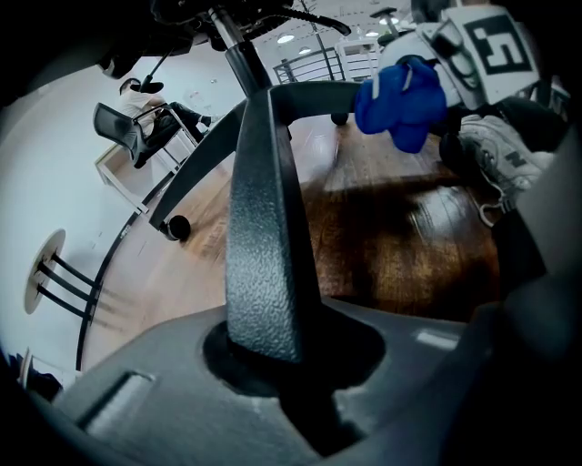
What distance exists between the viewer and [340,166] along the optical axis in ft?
0.810

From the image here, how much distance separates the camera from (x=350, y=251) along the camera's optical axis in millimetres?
147

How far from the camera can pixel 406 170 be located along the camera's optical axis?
18.4 centimetres

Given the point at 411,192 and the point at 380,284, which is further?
the point at 411,192

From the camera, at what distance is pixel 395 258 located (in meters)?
0.124

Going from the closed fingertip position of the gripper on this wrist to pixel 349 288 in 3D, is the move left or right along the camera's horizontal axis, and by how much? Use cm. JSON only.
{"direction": "right", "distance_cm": 5.1}

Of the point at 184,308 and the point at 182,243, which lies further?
the point at 182,243

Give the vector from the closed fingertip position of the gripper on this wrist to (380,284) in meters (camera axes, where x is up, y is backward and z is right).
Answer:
(-0.002, -0.006, 0.080)

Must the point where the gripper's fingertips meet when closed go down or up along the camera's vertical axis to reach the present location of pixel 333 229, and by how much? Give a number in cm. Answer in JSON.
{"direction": "up", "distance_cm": 5.2}

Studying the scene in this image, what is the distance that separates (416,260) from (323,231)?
0.113 m

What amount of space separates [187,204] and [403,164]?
0.653 metres

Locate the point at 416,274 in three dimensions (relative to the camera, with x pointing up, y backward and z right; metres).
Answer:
(-0.046, -0.106, 0.126)

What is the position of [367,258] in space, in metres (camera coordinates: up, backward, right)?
(-0.032, -0.136, 0.083)

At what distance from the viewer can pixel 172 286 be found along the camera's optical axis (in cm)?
21.4

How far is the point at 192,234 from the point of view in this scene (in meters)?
0.295

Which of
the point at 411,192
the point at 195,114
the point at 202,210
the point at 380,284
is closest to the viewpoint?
the point at 380,284

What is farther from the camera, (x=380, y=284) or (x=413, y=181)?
(x=413, y=181)

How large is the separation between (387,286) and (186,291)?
0.961ft

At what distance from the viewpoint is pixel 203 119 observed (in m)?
0.960

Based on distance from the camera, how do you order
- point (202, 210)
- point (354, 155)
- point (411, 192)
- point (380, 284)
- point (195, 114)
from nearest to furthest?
point (380, 284), point (411, 192), point (354, 155), point (202, 210), point (195, 114)

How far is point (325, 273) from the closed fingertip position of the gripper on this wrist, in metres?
0.045

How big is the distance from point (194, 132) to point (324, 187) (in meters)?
1.518

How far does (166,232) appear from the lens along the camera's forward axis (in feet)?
0.869

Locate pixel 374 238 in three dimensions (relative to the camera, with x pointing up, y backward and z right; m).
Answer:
(-0.012, -0.145, 0.097)

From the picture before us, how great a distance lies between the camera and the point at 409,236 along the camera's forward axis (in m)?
0.129

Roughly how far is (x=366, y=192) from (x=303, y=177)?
127mm

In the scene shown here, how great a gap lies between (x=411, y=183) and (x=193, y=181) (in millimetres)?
369
